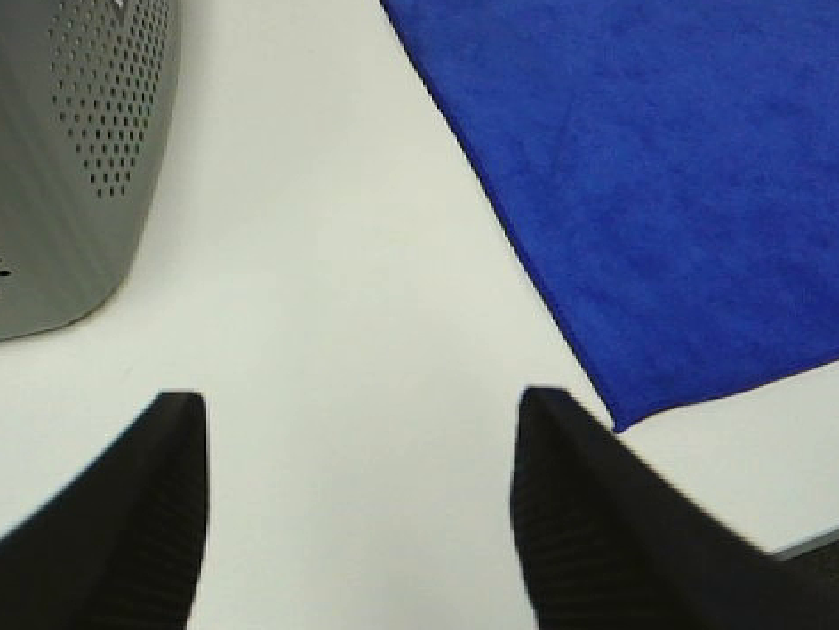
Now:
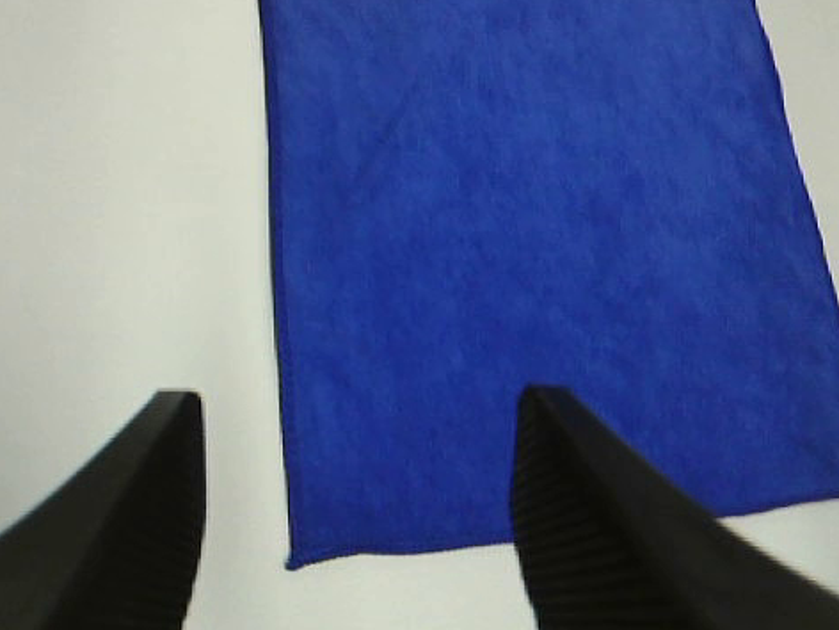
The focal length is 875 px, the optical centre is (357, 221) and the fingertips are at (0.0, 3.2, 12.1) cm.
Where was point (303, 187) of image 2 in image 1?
[514, 191]
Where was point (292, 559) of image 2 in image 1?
[617, 425]
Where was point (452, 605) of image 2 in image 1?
[780, 424]
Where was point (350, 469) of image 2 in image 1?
[636, 352]
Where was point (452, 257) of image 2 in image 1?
[658, 187]
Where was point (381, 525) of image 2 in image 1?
[682, 383]
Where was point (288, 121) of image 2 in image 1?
[486, 157]
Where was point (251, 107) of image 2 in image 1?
[456, 161]
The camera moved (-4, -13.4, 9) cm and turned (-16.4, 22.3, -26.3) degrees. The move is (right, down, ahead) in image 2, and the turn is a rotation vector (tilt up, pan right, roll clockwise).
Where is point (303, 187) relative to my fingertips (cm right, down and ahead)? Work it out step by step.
Match in image 1: (514, 191)
Lens distortion: small
With the camera's turn undone = (514, 191) rotated by (16.4, -22.3, 26.3) degrees = (235, -66)
Shift in y = -66 - 187 = -253 px
Pixels from centre = -66 - 221 = -287 px
Depth = (focal length × move down - pixels from centre × move ahead) / shift = (875 × (-13.4) - (-287) × 9) / (-253) = (-11725 - (-2583)) / (-253) = -9142 / (-253) = 36.1 cm
Right of the camera = (x - centre x) × depth / focal length = (303 - 357) × 36.1 / 875 = -2.2 cm
Down from the camera = (y - centre y) × depth / focal length = (187 - 221) × 36.1 / 875 = -1.4 cm
Offset = (right, down, depth) - fingertips = (-2.2, -1.4, 36.1) - (0.0, 3.2, 12.1) = (-2.2, -4.6, 24.0) cm
Would the fingertips close on that exact spot? no
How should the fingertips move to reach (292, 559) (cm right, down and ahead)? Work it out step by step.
Match in image 1: (617, 425)
Lens distortion: small
With the camera's turn undone = (617, 425) rotated by (16.4, -22.3, 26.3) degrees = (221, 187)
Shift in y = 187 - 559 = -372 px
Pixels from centre = 187 - 221 = -34 px
Depth = (focal length × move down - pixels from centre × move ahead) / shift = (875 × (-13.4) - (-34) × 9) / (-372) = (-11725 - (-306)) / (-372) = -11419 / (-372) = 30.7 cm
Right of the camera = (x - centre x) × depth / focal length = (292 - 357) × 30.7 / 875 = -2.3 cm
Down from the camera = (y - centre y) × depth / focal length = (559 - 221) × 30.7 / 875 = 11.9 cm
Offset = (right, down, depth) - fingertips = (-2.3, 11.9, 30.7) - (0.0, 3.2, 12.1) = (-2.3, 8.7, 18.6) cm
Would the fingertips close on that exact spot? no
